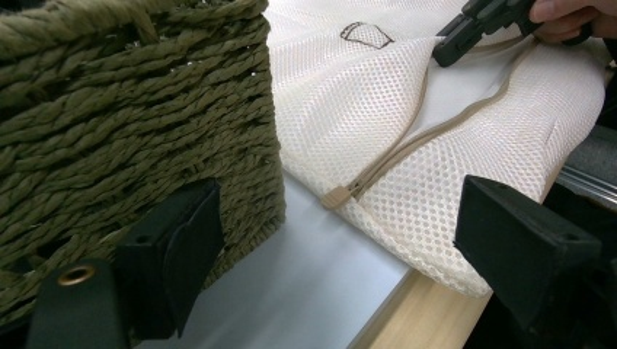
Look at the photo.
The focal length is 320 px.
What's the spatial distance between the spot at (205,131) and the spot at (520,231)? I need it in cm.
9.1 cm
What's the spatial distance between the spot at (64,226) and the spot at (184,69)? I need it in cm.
5.0 cm
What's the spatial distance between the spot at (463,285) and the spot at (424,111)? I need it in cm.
13.6 cm
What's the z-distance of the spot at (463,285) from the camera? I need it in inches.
5.9 in
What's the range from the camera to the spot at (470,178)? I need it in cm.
9.3 cm
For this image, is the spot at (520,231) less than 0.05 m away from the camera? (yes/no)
No
